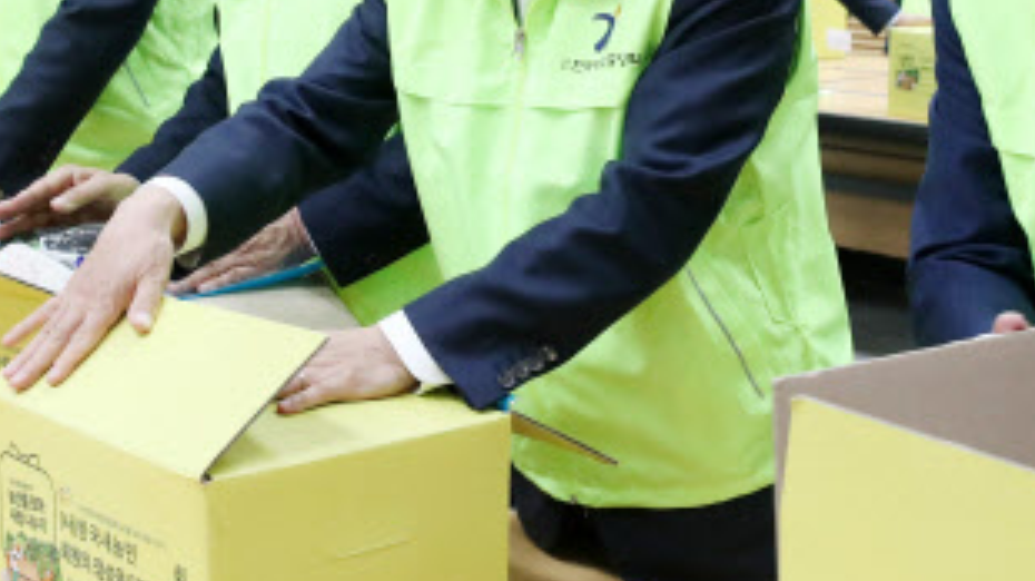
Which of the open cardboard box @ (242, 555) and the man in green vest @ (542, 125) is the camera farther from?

The man in green vest.

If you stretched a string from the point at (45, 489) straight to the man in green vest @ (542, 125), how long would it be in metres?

0.45 m.

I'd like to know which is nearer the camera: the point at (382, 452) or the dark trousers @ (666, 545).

The point at (382, 452).

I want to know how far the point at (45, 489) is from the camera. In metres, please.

1.62 m.

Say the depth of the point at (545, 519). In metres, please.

1.94 m.

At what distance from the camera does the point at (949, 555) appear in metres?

1.21 m.

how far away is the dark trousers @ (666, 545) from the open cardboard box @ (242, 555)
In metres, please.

0.44 m.

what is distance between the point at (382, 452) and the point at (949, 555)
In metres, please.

0.45 m.

